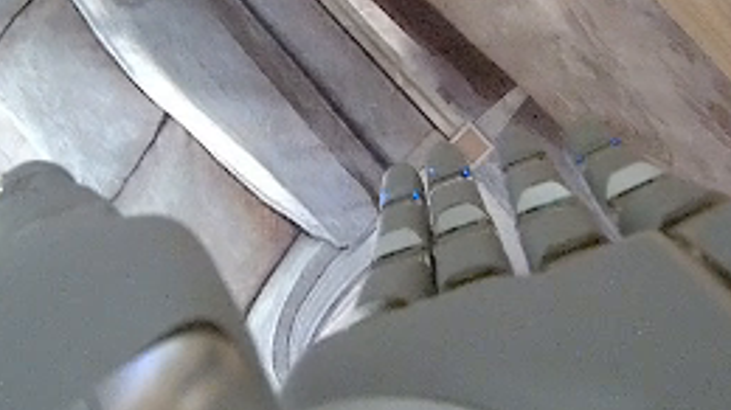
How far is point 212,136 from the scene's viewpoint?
1.846 ft

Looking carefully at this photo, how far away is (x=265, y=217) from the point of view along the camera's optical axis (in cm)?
56.5

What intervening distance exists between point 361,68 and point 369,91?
0.066 feet

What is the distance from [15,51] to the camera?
615mm

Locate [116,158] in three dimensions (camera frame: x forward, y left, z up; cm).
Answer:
(61.3, 24.5, 4.5)

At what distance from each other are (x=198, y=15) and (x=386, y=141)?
210mm

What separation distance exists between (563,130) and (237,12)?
0.300 metres

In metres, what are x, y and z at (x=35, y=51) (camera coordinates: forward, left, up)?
(0.608, 0.330, 0.143)

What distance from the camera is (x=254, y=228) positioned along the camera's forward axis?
0.570 meters

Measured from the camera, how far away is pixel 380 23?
0.525 metres

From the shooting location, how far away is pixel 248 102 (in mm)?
543

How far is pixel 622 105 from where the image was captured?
48.8cm

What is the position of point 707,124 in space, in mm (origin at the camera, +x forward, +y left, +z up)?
(480, -263, 59)

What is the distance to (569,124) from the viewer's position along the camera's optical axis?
19.35 inches

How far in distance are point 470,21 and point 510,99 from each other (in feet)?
0.232

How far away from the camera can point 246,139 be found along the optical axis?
1.804ft
